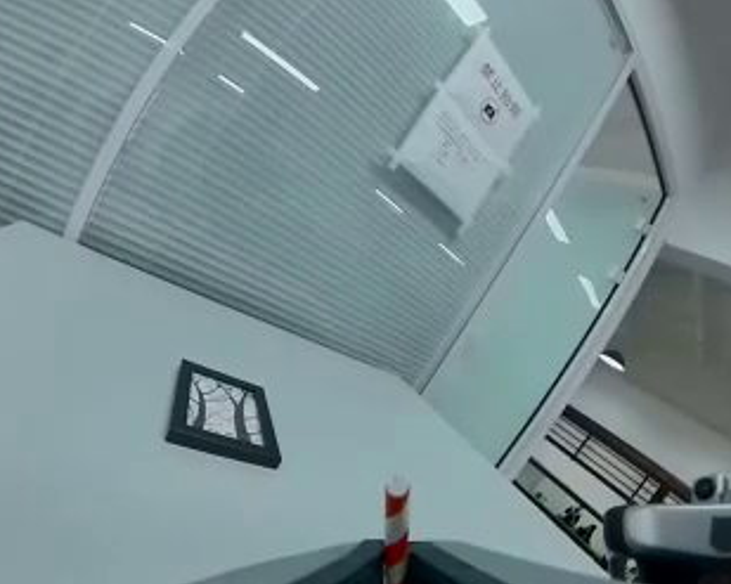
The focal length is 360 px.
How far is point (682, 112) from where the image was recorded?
145.2 cm

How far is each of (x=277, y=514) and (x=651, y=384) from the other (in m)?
6.85

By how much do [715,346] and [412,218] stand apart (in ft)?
16.55

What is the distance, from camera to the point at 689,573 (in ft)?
0.35

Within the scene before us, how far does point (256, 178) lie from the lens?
0.79 meters

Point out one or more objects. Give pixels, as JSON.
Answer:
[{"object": "straw", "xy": [398, 552]}]

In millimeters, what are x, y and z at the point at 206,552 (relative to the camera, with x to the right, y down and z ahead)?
(-114, 171, 193)

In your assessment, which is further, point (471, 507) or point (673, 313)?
point (673, 313)

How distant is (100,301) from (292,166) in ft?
1.66

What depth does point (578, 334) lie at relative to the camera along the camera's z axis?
1.76m

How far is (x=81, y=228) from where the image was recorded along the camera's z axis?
63.0 centimetres

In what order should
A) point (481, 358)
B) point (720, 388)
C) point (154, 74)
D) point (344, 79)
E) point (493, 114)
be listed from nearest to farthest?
point (154, 74) → point (344, 79) → point (493, 114) → point (481, 358) → point (720, 388)

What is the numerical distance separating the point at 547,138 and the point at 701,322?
14.033 feet

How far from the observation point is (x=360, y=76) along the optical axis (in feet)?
2.69

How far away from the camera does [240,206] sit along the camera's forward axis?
79.3 cm

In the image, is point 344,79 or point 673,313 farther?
point 673,313

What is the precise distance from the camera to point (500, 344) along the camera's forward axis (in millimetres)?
1496

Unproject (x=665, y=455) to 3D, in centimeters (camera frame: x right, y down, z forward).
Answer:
(479.6, 238.6, 412.7)
